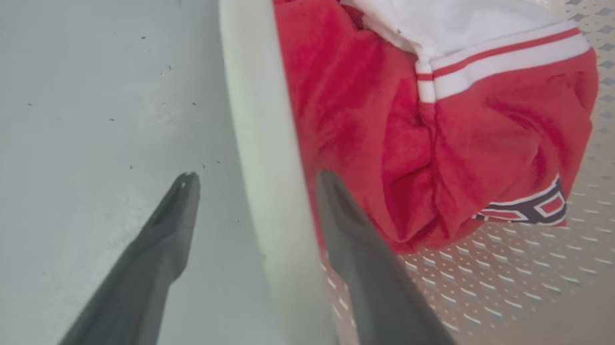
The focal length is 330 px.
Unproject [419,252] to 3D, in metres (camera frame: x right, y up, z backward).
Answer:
(0.075, -0.054, -0.231)

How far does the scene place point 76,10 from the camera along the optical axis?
0.596 feet

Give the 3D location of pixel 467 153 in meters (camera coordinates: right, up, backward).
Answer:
(0.085, 0.010, -0.186)

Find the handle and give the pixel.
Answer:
(253, 98)

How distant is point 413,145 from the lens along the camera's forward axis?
19.0 centimetres

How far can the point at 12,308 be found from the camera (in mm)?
193

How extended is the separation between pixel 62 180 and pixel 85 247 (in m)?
0.046

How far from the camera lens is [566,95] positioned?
0.637 ft

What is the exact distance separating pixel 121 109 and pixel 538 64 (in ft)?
0.806

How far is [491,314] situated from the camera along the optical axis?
194mm

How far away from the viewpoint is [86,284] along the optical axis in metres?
0.202

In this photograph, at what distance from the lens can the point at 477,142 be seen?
0.602 ft

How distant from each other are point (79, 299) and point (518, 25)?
12.54 inches

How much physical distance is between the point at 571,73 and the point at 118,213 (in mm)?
284

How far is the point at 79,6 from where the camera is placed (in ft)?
0.596
